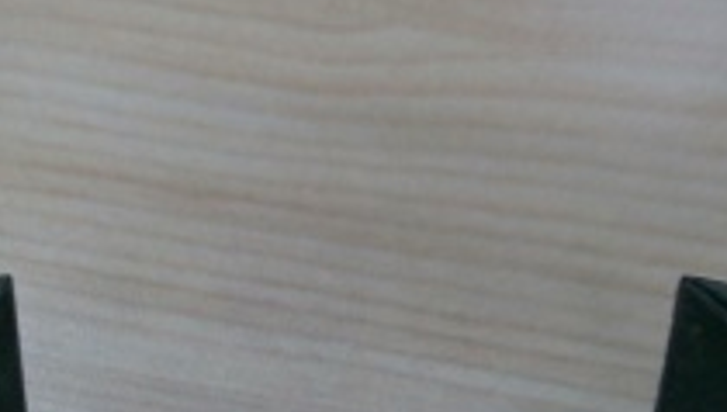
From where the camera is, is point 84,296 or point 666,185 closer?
point 84,296

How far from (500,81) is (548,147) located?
0.02m

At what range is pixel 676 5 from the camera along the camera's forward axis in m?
0.18

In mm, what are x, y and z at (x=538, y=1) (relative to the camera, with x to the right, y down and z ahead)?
(38, -45, 174)

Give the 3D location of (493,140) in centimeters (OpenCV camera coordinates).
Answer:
(2.4, -1.2, 15.0)

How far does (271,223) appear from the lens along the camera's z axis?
0.13 metres

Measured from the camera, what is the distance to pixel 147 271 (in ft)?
0.41

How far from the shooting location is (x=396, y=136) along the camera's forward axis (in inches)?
5.84

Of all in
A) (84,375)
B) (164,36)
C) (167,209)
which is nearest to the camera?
(84,375)

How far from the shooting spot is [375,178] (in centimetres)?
14.2

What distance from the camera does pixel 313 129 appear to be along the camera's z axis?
0.15m

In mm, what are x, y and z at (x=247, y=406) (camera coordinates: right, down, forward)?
(-18, 31, 114)

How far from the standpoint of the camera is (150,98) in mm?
150

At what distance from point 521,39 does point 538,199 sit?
4.2cm

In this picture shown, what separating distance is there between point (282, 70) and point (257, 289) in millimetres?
52

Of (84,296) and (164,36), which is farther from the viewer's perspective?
(164,36)

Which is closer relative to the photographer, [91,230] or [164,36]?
[91,230]

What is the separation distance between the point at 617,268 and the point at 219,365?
0.229 feet

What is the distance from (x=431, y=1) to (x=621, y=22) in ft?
0.13

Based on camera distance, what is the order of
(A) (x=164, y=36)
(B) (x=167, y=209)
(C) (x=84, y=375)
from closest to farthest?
(C) (x=84, y=375) → (B) (x=167, y=209) → (A) (x=164, y=36)

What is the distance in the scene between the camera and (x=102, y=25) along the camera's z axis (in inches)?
6.34

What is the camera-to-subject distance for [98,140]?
5.61 inches

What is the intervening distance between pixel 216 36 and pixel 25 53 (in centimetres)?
4.1
